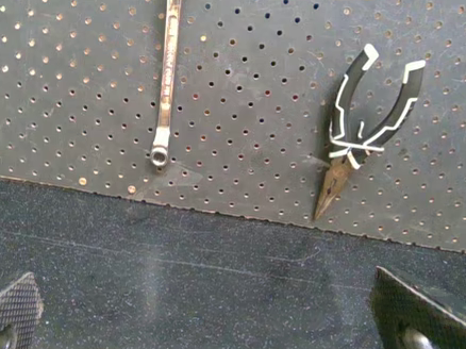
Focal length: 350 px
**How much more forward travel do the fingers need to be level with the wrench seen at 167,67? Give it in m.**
0.242 m.

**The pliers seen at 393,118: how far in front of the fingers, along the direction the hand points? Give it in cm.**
20.0 cm.

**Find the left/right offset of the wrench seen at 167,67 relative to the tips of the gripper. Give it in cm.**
Left 4.2 cm.

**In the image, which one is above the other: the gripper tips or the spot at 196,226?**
The spot at 196,226.

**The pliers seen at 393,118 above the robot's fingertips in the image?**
Yes.

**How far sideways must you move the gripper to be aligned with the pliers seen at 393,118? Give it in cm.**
Right 14.4 cm.

